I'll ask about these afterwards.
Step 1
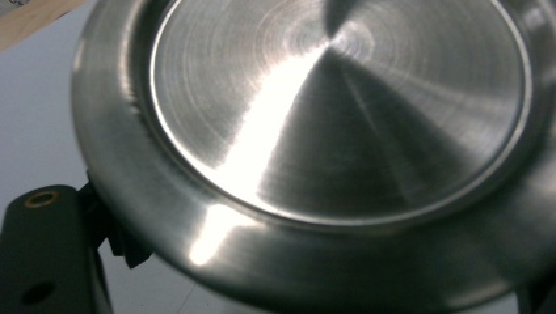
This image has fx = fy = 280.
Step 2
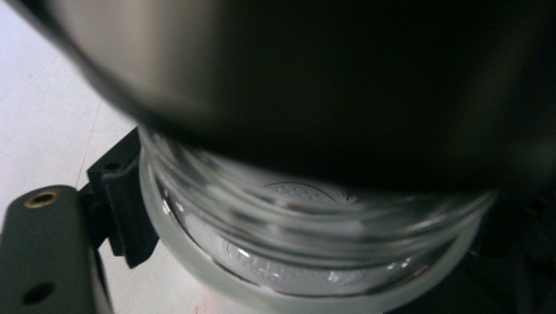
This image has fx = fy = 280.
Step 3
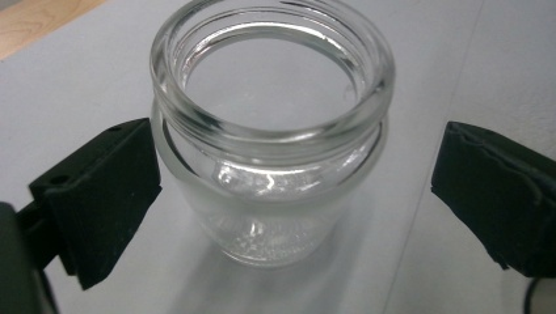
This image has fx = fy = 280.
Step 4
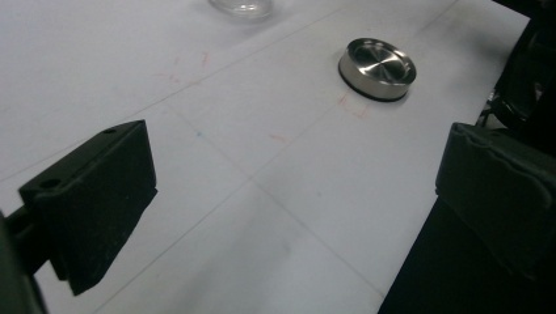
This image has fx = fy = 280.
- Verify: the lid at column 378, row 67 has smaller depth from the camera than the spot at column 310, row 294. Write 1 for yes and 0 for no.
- 0
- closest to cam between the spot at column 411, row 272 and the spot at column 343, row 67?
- the spot at column 411, row 272
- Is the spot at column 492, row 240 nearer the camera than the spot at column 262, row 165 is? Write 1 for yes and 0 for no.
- 1
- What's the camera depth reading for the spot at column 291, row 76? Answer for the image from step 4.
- The depth is 25.8 centimetres.
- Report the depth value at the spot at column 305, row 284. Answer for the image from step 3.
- I'd say 13.7 centimetres.
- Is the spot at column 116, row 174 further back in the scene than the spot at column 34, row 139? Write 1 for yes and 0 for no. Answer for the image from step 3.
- 0
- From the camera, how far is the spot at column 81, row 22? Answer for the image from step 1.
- That's 31.8 centimetres.
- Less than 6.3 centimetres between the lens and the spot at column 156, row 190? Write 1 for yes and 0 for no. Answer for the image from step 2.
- 0
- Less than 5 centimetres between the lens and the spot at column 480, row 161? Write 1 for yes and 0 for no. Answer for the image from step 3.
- 0
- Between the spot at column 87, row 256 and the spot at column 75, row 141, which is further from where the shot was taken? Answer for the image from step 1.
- It would be the spot at column 75, row 141.
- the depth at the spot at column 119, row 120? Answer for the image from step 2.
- Close to 25.9 centimetres.
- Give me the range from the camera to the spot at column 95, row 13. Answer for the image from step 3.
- I'd say 24.9 centimetres.
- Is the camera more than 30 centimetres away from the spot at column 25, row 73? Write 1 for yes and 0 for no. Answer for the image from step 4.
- 0
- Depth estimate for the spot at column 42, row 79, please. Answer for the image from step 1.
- The spot at column 42, row 79 sits about 26.8 centimetres away.
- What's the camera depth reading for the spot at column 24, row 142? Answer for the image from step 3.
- Around 17.4 centimetres.
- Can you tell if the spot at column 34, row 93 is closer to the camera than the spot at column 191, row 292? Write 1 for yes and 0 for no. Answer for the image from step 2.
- 0
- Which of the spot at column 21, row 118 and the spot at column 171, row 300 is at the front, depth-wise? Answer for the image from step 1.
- The spot at column 171, row 300 is closest.
